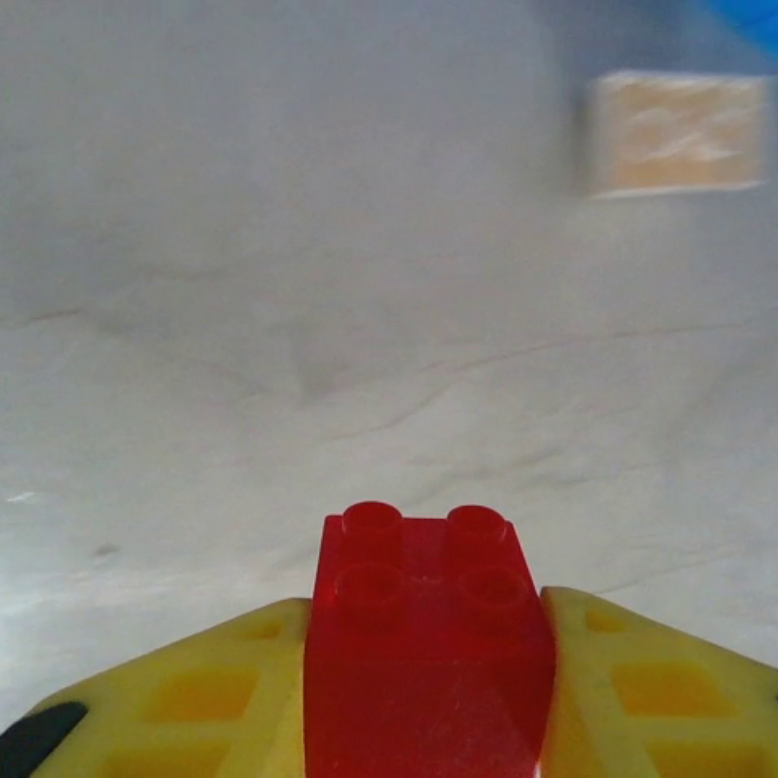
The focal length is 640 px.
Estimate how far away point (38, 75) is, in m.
0.132
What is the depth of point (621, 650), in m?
0.072
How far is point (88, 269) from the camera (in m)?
0.144
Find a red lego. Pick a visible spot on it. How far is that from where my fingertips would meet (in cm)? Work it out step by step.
Where the fingertips would meet: at (425, 631), depth ≈ 9.3 cm
Red lego: at (431, 652), depth ≈ 7.7 cm
Ahead = object depth − fingertip depth = 7.7 − 9.3 = -1.6 cm
Right of the fingertips ≈ 0.1 cm
Down from the fingertips ≈ -0.3 cm
Distance = √(ahead² + right² + down²) = √((-1.6)² + 0.1² + (-0.3)²) = 1.6 cm
